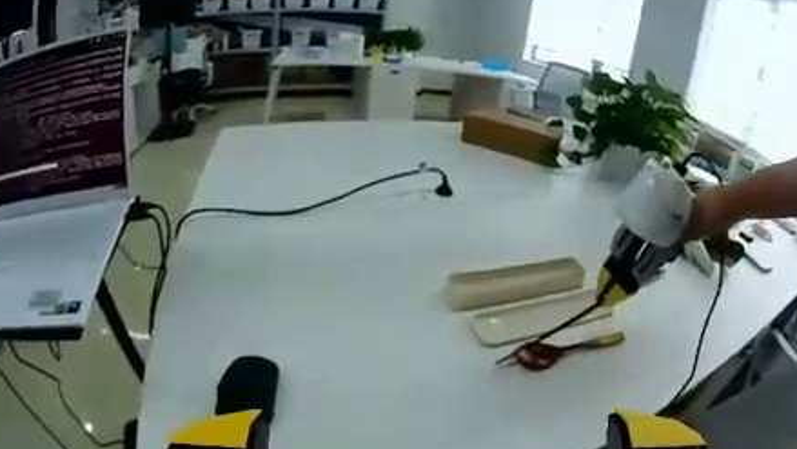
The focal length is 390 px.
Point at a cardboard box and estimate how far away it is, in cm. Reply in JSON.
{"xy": [496, 129], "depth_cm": 114.7}
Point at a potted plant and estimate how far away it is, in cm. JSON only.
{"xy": [630, 120], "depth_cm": 105.7}
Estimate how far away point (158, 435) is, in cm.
26.6
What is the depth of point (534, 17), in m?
4.181
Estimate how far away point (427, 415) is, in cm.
37.4
